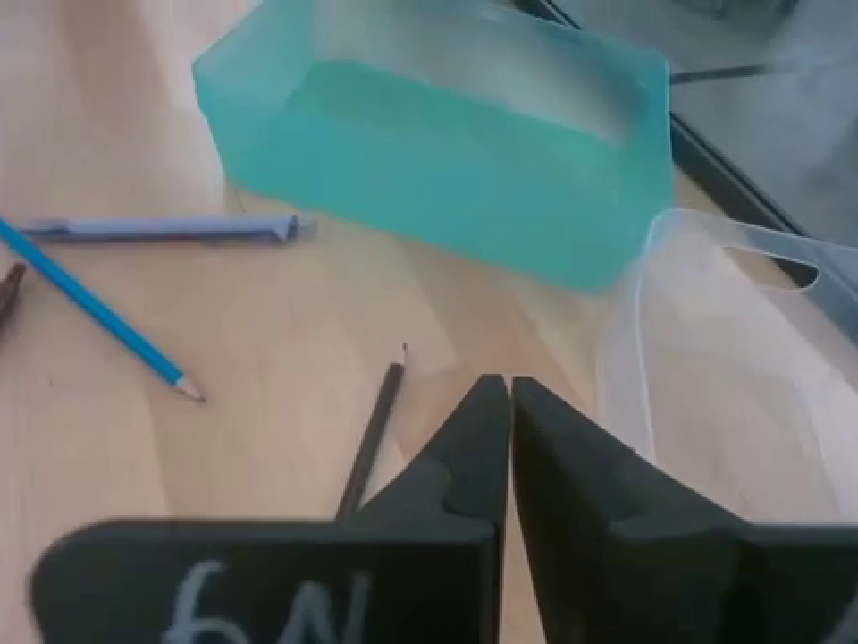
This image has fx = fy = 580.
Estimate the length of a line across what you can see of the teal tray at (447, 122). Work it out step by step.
True span ≈ 25.5 cm
Opposite edges: (207, 50), (673, 188)
Apparent span = √((673 − 207)² + (188 − 50)²) = 486 px
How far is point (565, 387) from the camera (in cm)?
29.6
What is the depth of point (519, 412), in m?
0.095
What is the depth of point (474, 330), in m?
0.308
